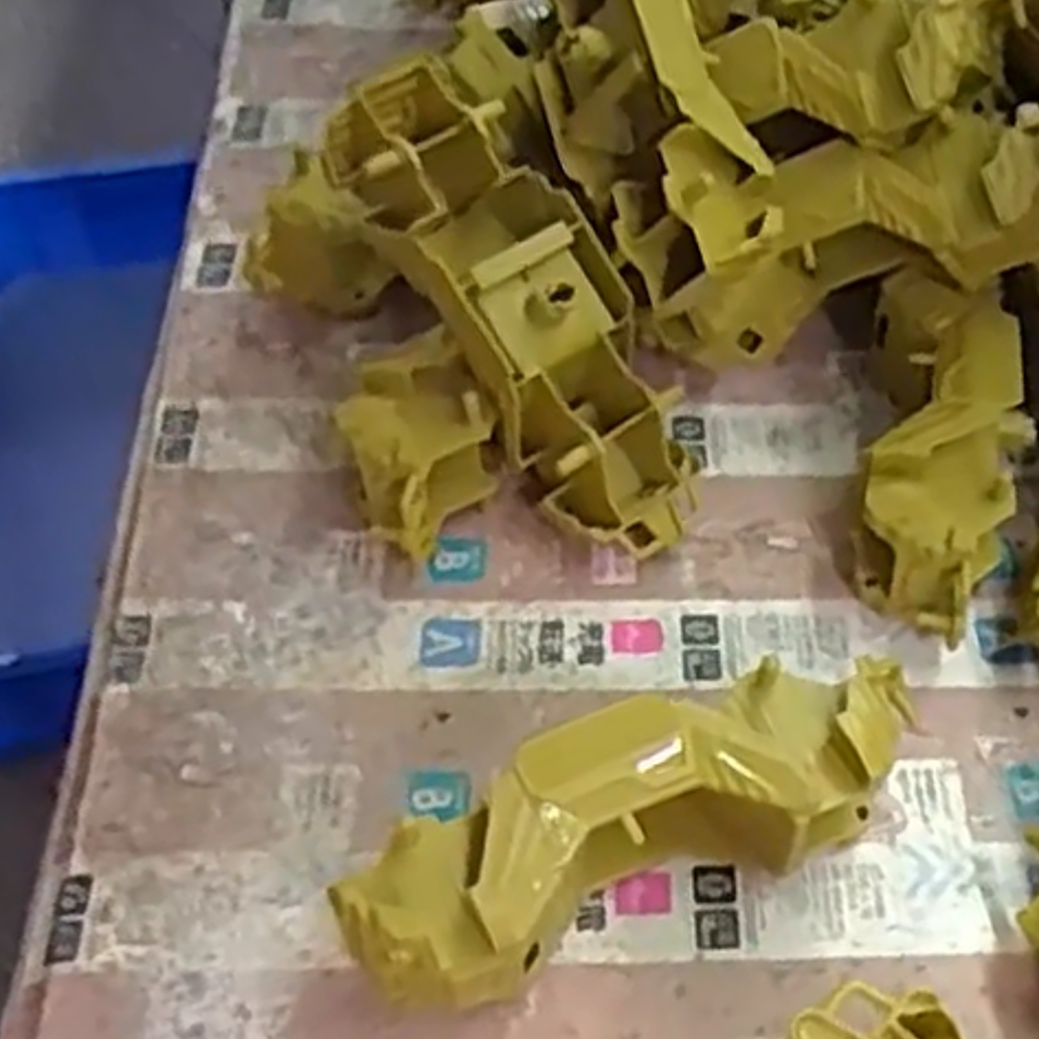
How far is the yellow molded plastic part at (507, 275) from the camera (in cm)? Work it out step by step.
Opposite edges: (383, 76), (671, 546)
Real size ≈ 19.0 cm
Size in pixels = sqrt((671 - 383)^2 + (546 - 76)^2) = 551 px
Focal length ≈ 1440 px
Distance = focal length * real size / size in pixels = 1440 * 19.0 / 551 = 49.7 cm
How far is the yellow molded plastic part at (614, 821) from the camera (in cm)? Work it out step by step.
Opposite edges: (344, 947), (906, 688)
Real size ≈ 17.7 cm
Size in pixels = sqrt((906 - 344)^2 + (947 - 688)^2) = 619 px
Distance = focal length * real size / size in pixels = 1440 * 17.7 / 619 = 41.2 cm
